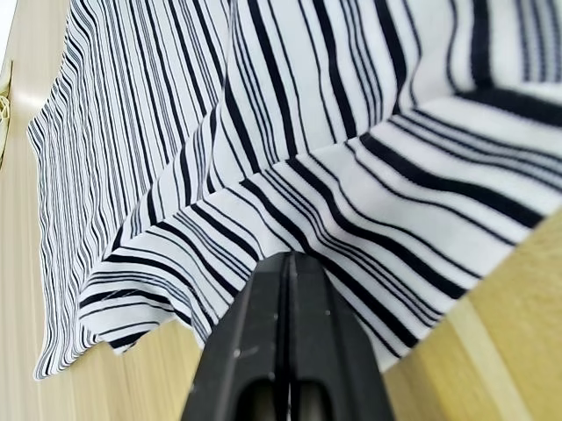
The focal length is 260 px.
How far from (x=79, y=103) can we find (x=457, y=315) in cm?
34.1

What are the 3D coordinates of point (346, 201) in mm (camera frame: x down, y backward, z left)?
(-9, -88, -21)

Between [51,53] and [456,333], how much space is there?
49.6 cm

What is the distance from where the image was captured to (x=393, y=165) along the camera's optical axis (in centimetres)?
8.3

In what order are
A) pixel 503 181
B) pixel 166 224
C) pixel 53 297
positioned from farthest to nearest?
pixel 53 297 > pixel 166 224 > pixel 503 181

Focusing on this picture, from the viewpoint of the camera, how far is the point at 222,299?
0.116 metres

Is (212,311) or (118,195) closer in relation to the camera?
(212,311)

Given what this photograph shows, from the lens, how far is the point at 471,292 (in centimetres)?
7.3

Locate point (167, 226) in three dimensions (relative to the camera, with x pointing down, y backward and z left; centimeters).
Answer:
(-0.1, -13.5, 5.9)

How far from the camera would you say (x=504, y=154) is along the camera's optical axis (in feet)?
0.226

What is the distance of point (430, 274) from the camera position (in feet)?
0.261

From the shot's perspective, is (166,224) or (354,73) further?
(166,224)

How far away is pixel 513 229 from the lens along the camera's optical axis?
68mm

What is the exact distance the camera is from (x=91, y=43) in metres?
0.243

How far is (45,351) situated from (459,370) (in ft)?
1.230

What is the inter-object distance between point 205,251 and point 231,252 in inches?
0.58

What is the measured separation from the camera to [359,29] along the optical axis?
82 millimetres

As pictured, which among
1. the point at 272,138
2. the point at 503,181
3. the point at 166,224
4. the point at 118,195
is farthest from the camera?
the point at 118,195

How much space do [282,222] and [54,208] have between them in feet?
1.040

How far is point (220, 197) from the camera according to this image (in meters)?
0.113

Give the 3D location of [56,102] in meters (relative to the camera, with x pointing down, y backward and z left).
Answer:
(-0.146, -0.301, 0.260)

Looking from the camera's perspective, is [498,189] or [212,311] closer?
[498,189]

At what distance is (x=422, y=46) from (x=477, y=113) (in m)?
0.025
